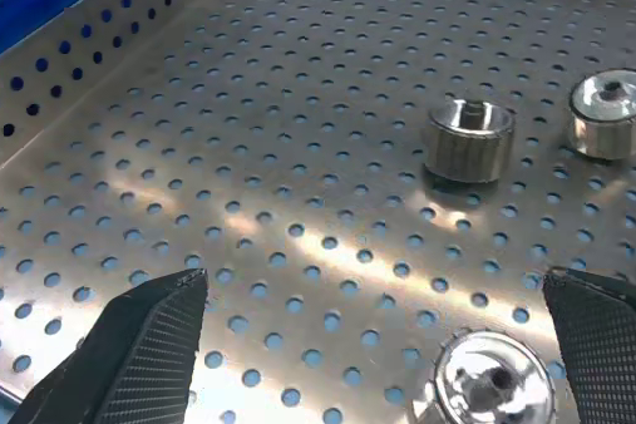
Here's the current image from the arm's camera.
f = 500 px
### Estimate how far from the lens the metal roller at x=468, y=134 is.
around 0.210 metres

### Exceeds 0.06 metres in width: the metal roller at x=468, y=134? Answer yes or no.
no

